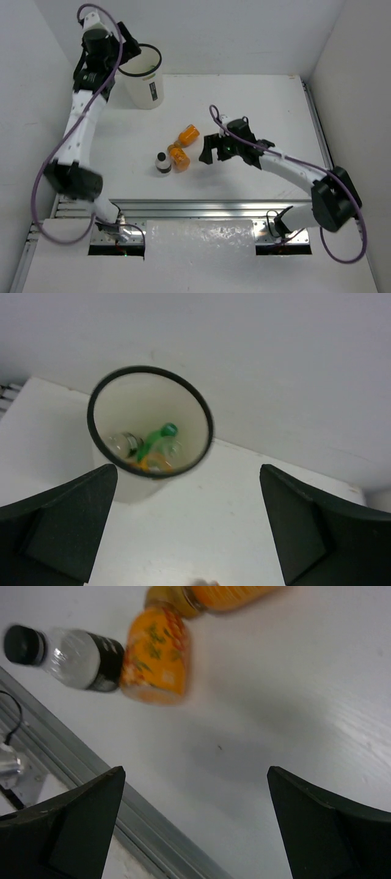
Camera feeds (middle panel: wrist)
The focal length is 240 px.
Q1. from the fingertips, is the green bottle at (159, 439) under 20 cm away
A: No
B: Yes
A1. A

